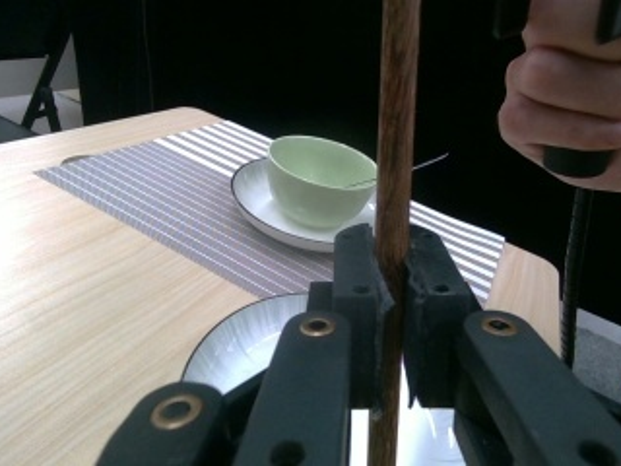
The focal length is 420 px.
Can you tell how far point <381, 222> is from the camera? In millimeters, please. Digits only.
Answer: 91
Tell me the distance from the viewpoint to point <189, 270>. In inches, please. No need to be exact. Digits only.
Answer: 14
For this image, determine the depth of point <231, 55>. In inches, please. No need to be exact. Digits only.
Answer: 55
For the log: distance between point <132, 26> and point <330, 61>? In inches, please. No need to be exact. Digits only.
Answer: 26
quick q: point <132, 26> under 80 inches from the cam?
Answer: yes
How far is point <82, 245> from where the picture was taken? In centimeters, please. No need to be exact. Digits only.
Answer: 37
